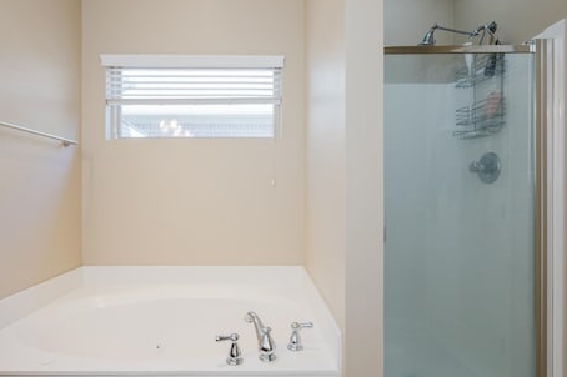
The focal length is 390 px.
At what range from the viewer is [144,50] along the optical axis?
93.0 inches

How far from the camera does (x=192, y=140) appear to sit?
240 centimetres

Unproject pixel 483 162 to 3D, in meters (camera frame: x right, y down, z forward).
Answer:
(0.92, -0.12, 1.81)

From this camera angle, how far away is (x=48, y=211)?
78.2 inches

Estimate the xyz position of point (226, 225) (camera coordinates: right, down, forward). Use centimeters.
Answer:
(-35, 23, 240)

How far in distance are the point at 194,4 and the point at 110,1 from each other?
0.50 meters

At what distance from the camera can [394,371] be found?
1748 millimetres

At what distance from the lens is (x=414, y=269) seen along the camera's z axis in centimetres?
179

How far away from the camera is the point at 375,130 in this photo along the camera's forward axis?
1.29 metres

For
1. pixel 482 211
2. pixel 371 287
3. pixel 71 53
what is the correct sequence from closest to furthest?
1. pixel 371 287
2. pixel 482 211
3. pixel 71 53

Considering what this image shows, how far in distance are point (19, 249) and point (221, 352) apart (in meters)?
1.10

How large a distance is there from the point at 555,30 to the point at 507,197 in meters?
0.73

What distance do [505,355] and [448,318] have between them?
28cm

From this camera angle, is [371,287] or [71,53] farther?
[71,53]

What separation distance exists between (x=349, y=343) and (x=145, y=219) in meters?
1.55

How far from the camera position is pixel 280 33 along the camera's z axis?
240cm

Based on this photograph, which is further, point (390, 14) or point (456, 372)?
point (390, 14)

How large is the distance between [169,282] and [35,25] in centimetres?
152

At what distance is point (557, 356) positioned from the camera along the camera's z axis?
1663 mm

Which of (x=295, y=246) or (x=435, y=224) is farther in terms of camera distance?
(x=295, y=246)

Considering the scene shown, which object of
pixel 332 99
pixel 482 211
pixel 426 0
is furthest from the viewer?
pixel 426 0

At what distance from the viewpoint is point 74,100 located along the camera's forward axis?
2271mm

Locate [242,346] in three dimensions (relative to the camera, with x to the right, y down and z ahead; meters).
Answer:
(-0.21, 0.80, 1.95)
